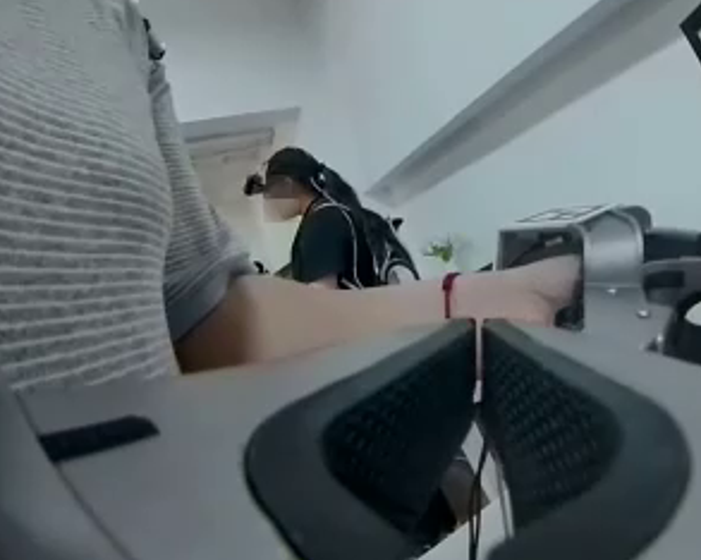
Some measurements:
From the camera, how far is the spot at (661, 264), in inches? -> 5.4
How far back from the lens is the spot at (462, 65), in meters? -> 0.999
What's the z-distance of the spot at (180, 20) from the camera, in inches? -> 77.8
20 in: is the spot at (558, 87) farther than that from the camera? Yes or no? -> Yes.
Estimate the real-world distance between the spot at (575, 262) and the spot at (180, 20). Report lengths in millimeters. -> 2717
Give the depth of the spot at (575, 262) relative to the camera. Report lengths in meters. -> 0.161
